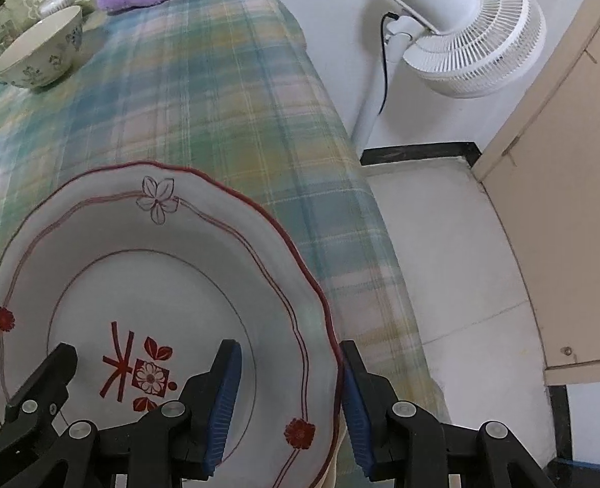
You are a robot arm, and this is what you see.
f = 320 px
does pixel (421,367) sit further than 8 cm away from the lens
Yes or no? -> Yes.
How far back from the lens is pixel (547,249), in centimetres? -> Roughly 82.1 cm.
Let me know the depth of pixel (114,80). Answer in centimetres. -> Roughly 24.7 cm.
Out of pixel (433,100) and pixel (240,319), which one is the farther away? -> Pixel (433,100).
How far off is pixel (97,296) from whoever took this picture, in centimetres? -> Roughly 12.7 cm.
Estimate the camera's range to pixel (519,92). Answer in centimetres. -> Roughly 74.0 cm.
